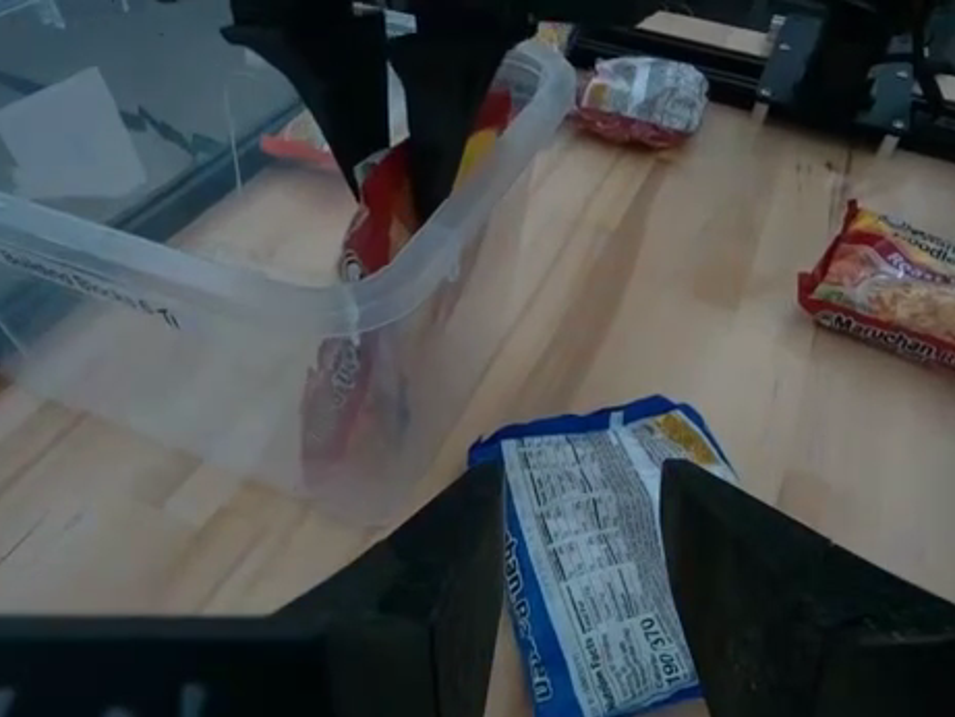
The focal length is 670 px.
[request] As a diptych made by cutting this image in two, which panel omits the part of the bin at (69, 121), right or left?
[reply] right
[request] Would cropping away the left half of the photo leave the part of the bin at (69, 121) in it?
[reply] no
